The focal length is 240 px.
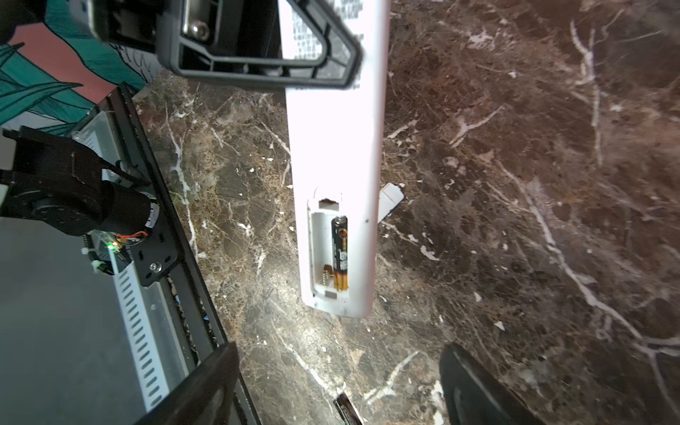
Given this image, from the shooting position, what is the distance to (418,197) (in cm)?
27.2

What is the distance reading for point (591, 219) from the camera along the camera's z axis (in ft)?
0.734

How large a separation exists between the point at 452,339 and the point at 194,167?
0.412 m

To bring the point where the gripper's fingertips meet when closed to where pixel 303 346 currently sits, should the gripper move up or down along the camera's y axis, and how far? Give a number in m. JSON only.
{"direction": "down", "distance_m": 0.081}

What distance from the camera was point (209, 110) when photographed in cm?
40.0

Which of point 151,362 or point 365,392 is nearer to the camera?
point 365,392

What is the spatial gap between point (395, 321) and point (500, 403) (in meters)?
0.192

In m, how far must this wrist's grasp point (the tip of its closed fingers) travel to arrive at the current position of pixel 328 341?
0.181

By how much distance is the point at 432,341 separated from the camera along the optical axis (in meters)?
0.233

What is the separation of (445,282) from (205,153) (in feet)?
1.252

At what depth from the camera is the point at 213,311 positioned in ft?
1.004

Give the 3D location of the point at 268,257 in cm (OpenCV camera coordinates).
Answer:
(-8.8, 4.4, 30.4)

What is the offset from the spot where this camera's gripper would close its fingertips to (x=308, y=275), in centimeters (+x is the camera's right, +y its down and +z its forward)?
(-1.7, -1.8, 5.5)

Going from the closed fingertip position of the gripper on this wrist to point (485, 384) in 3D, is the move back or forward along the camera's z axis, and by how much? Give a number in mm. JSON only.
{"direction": "back", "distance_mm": 25}

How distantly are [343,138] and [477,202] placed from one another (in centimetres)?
20.3

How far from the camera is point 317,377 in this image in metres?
0.253

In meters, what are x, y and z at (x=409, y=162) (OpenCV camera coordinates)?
(0.087, -0.064, 0.284)

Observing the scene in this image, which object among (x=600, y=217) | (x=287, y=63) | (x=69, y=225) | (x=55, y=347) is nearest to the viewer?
(x=287, y=63)

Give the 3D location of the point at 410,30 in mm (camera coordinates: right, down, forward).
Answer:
(101, -247, 331)

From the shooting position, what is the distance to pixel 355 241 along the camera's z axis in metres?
0.131

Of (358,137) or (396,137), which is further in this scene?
(396,137)

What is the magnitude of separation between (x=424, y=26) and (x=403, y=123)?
0.143m

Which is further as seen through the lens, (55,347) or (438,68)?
(55,347)

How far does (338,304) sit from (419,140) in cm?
22.1

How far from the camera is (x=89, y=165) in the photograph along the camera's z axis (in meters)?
0.273

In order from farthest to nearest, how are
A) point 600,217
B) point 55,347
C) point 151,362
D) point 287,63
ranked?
1. point 55,347
2. point 151,362
3. point 600,217
4. point 287,63

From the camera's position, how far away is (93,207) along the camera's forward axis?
0.270 m
